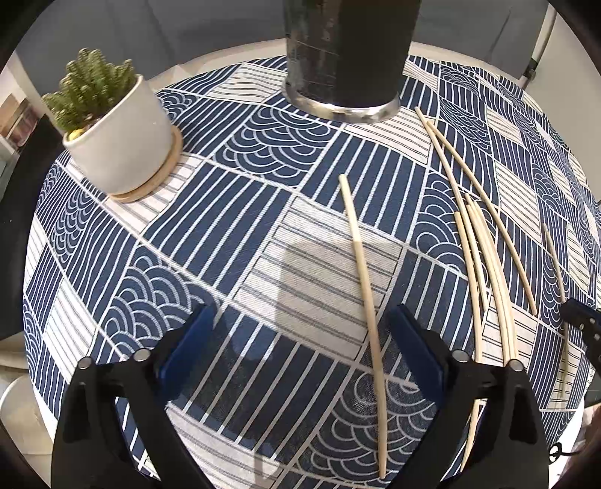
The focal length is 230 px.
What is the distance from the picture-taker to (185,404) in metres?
0.09

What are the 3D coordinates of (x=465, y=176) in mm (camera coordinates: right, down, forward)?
(138, -57, 150)

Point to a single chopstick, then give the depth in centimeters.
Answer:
[366,297], 11.7 centimeters

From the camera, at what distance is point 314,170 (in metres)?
0.15

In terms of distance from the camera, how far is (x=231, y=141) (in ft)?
0.52

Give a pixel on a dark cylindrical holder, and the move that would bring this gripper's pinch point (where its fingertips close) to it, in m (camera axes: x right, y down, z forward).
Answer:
(346, 56), offset (0.033, -0.165, -0.013)

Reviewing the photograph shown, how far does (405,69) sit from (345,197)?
24.1 cm

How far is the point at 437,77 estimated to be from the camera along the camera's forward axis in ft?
0.72

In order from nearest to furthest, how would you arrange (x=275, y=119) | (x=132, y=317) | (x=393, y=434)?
1. (x=393, y=434)
2. (x=132, y=317)
3. (x=275, y=119)

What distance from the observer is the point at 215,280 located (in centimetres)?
12.1

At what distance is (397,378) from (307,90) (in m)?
0.21

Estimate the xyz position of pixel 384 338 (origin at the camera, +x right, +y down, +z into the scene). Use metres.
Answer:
(0.045, 0.049, 0.109)

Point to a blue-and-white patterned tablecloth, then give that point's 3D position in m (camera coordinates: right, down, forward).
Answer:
(225,233), at (-0.043, -0.007, 0.131)

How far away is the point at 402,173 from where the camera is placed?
0.15 meters

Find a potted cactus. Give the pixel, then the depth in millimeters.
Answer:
(117, 128), 89 millimeters

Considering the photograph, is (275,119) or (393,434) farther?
(275,119)

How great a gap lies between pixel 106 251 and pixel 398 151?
0.23 m

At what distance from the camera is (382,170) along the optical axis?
148mm

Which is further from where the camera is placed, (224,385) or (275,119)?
(275,119)

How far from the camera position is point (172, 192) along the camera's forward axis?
143 millimetres

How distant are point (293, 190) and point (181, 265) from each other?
8.2 centimetres
